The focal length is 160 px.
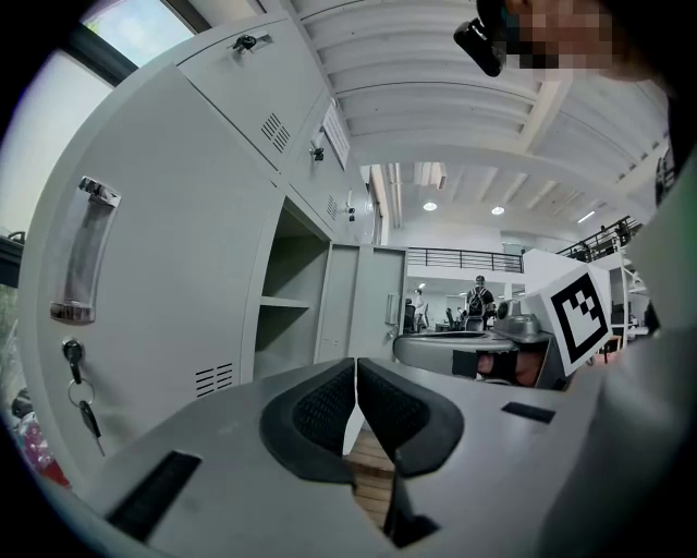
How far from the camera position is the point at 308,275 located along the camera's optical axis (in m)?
0.553

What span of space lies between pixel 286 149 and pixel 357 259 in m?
0.355

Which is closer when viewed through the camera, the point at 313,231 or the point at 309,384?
the point at 309,384

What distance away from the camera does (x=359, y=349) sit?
18.42 inches

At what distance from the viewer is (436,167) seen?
384.3 cm

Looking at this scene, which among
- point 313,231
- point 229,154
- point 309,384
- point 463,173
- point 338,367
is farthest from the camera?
point 463,173

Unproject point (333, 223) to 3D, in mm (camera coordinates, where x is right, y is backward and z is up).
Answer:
(-60, -538, 183)

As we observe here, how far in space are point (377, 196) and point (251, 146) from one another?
611.4 centimetres

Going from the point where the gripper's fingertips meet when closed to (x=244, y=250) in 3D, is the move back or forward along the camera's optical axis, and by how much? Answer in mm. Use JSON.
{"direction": "forward", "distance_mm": 119}

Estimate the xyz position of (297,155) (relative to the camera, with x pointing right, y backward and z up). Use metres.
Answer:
(-0.124, -0.319, 0.284)

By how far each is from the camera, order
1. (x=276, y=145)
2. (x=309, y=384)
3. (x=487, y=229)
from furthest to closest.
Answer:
(x=487, y=229)
(x=276, y=145)
(x=309, y=384)

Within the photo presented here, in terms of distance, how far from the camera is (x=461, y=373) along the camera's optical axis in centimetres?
10.4

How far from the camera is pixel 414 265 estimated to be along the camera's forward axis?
20.841 ft

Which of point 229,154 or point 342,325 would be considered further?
point 342,325

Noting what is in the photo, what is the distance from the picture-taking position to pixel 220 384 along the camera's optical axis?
7.12 inches

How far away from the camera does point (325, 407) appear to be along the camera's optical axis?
69 millimetres

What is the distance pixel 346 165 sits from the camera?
1.967ft

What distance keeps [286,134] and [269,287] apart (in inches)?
19.84

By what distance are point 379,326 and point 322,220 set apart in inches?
14.05

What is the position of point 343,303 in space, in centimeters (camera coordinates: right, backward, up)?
(-2.5, -50.4, -7.9)

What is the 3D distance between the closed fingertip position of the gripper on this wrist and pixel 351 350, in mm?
393

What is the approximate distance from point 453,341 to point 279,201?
34.9 cm

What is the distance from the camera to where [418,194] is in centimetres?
506.3

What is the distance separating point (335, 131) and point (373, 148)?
4.109 feet

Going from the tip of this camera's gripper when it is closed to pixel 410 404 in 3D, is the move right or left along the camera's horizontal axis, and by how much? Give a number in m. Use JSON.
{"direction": "right", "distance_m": 0.017}

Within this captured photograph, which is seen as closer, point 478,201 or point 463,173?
point 463,173

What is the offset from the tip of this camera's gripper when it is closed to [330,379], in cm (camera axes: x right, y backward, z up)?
(-1.9, 3.3, 0.1)
